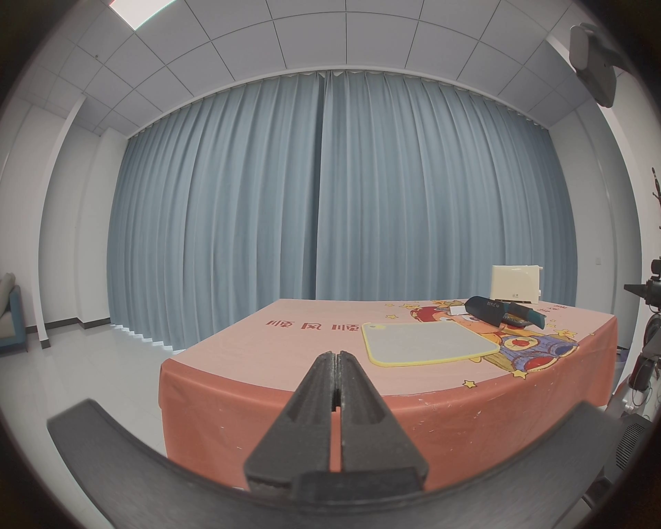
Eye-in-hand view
> Of point column 290, row 248 and point column 269, row 381, which has the smaller depth? Use a full sentence.
Between point column 290, row 248 and point column 269, row 381, the lens is nearest to point column 269, row 381.
> Report the point-to-point distance between point column 269, row 381 and point column 265, row 253. Use a full sentence.
Between point column 269, row 381 and point column 265, row 253, the distance is 1.18 metres.
> Distance of point column 298, row 269 from camera < 1.6 metres? Return a boolean.
True
> Which is closer to where the photo was taken from, point column 335, row 190 or point column 214, row 365? Use a full sentence.
Out of point column 335, row 190 and point column 214, row 365, closest to the camera is point column 214, row 365.
> For this image, determine the depth of point column 265, row 253. Use a full sentence.
Looking through the camera, point column 265, row 253 is about 1.30 metres away.
> How far into the scene is point column 381, row 234, counting from the camera? Use a full sentence.
Point column 381, row 234 lies at roughly 1.23 metres from the camera.
> In three-dimensional space, how far apart are point column 290, row 248 and point column 298, row 269? Use a full sentence.
The real-world distance between point column 290, row 248 and point column 298, row 269 is approximately 0.16 metres.
> Please determine how far apart point column 214, row 365 and point column 335, row 190 are. Use a full sentence.
The direct distance between point column 214, row 365 and point column 335, row 190 works out to 1.27 metres.
